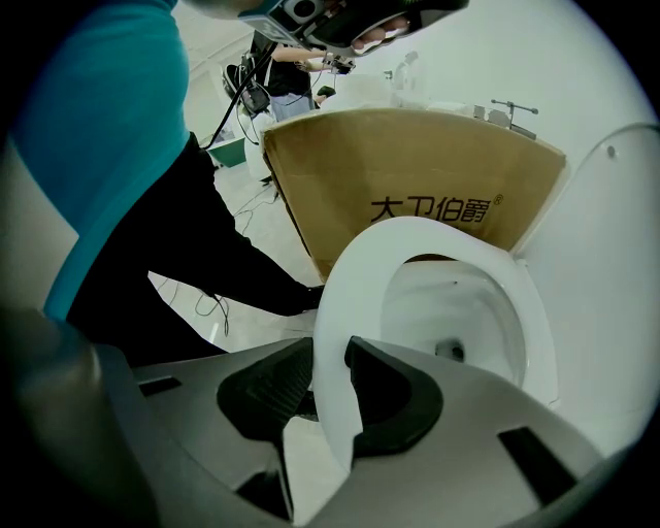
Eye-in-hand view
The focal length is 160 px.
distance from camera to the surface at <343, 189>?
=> Its depth is about 35.9 cm.
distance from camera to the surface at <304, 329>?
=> Its depth is about 68.2 cm.
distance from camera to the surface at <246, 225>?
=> Its depth is about 130.1 cm.
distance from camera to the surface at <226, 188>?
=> Its depth is about 200.8 cm.
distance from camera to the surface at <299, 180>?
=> Its depth is about 35.0 cm.
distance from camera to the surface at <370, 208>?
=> Its depth is about 39.4 cm.
